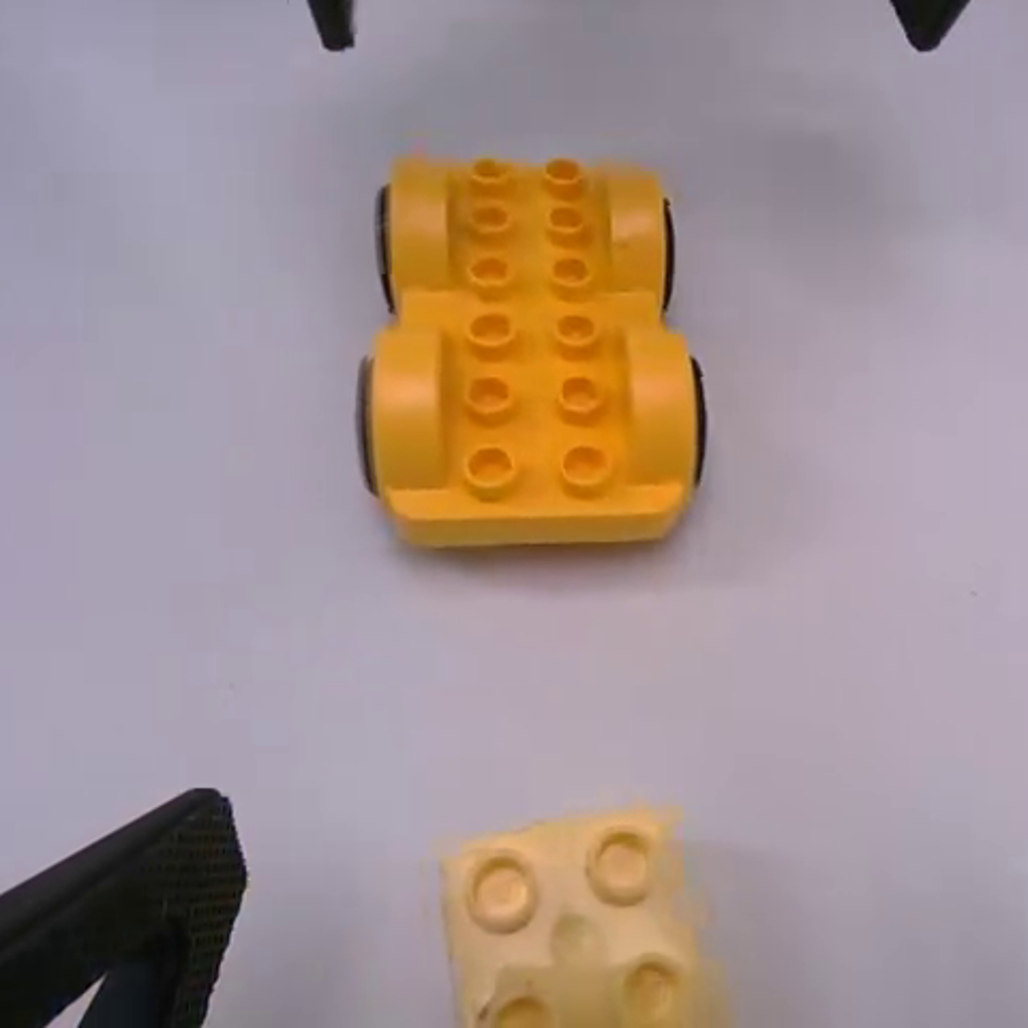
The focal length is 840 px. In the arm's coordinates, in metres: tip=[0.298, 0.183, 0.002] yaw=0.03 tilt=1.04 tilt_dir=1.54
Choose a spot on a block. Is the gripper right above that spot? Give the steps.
Block: at (581, 924)
Spot straight below the gripper: (624, 872)
Gap right in the image: about -0.006 m
Gap up in the image: about -0.007 m
Image right, in the arm's axes = (cos(yaw), sin(yaw)) = (cos(0.03), sin(0.03)) = (1.000, 0.030)
Image up, in the arm's axes = (-sin(yaw), cos(yaw)) = (-0.030, 1.000)
Move = gap right * image right + gap up * image up = -0.006 * (1.000, 0.030) + (-0.007) * (-0.030, 1.000) = (-0.006, -0.007) m
Target = tip + move = (0.298, 0.183) + (-0.006, -0.007) = (0.292, 0.176) m
Distance to move = sqrt((-0.006)^2 + (-0.007)^2) = 0.009 m
Lined up (within 0.02 m)? 0.009 < 0.02, so yes
